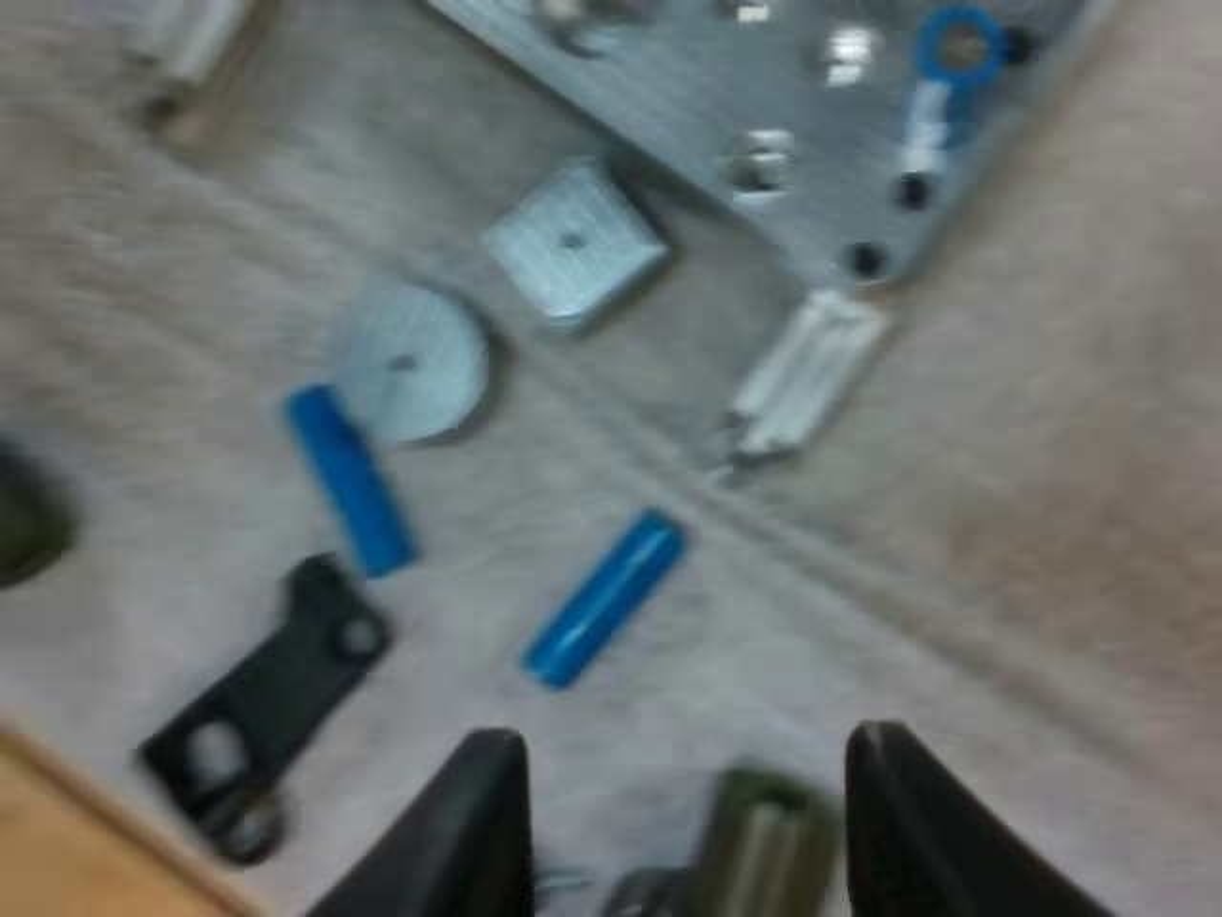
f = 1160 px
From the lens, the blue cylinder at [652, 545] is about 360 mm away.
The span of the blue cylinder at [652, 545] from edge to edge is 17 mm.
